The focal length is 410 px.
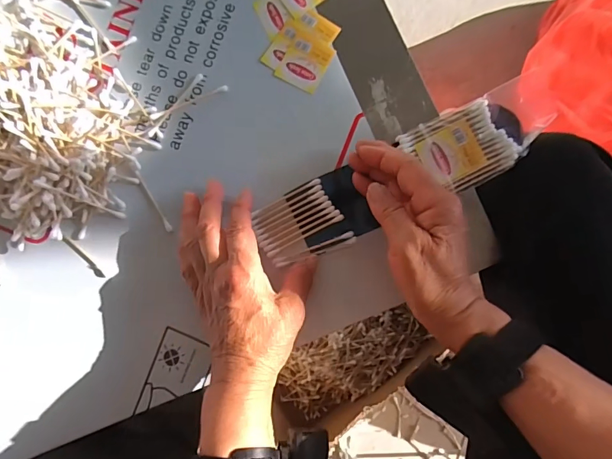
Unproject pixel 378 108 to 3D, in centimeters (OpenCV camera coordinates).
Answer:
(6.2, -10.3, 35.4)

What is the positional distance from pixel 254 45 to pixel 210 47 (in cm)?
4.1

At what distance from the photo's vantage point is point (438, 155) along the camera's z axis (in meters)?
0.334

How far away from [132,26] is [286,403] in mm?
650

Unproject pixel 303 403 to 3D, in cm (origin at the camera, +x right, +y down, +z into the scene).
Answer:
(-0.5, 32.2, 76.6)

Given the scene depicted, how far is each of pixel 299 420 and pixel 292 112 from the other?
1.984 feet

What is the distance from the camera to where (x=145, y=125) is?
376 millimetres

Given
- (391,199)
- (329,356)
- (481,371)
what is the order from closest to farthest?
(481,371)
(391,199)
(329,356)

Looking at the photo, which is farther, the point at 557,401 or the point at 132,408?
the point at 132,408

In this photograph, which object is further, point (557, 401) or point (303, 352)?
point (303, 352)

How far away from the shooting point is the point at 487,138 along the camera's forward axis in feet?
1.068

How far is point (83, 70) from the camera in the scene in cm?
37.8

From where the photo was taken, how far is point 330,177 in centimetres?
35.6

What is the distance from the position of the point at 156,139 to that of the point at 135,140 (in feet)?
0.070

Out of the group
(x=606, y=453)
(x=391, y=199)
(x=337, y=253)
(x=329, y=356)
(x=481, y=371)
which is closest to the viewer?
(x=606, y=453)

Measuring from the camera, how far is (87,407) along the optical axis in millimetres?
367

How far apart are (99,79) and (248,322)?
0.862 feet

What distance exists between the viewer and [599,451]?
0.724ft

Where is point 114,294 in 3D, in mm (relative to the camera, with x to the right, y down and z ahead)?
(-172, 58, 372)

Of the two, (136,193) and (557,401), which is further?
(136,193)

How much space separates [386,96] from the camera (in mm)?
354

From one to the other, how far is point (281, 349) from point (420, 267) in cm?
11.6

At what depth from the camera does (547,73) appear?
684 millimetres
